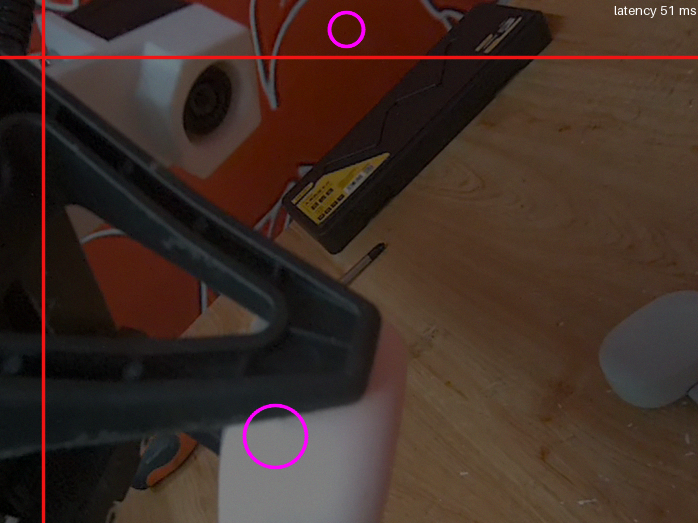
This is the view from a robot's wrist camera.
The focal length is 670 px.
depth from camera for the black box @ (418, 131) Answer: 551 mm.
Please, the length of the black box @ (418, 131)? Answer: 254 mm.
